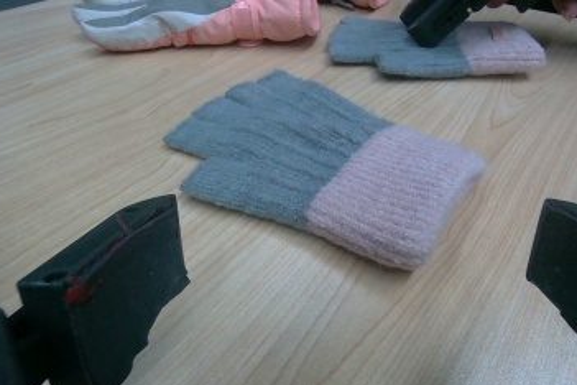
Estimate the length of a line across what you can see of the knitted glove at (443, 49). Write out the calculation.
Physical size ~ 15.4 cm
Edge pixels: (329, 45), (543, 53)
Size in pixels = sqrt((543 - 329)**2 + (53 - 45)**2) = 214 px
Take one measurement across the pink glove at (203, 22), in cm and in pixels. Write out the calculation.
Physical size ~ 18.1 cm
Edge pixels: (83, 28), (318, 17)
Size in pixels = sqrt((318 - 83)**2 + (28 - 17)**2) = 235 px
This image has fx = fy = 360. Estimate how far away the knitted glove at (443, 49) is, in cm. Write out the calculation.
Depth = focal length * physical size / size in pixels = 360 * 15.4 / 214 = 25.9 cm
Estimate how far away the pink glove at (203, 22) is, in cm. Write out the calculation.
Depth = focal length * physical size / size in pixels = 360 * 18.1 / 235 = 27.7 cm
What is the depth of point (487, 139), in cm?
20.6
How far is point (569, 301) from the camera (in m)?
0.077
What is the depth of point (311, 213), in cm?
14.7
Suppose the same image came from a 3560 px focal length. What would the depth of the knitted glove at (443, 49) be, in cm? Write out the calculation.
Depth = focal length * physical size / size in pixels = 3560 * 15.4 / 214 = 256.2 cm
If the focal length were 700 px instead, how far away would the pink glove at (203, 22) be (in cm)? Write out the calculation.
Depth = focal length * physical size / size in pixels = 700 * 18.1 / 235 = 53.9 cm
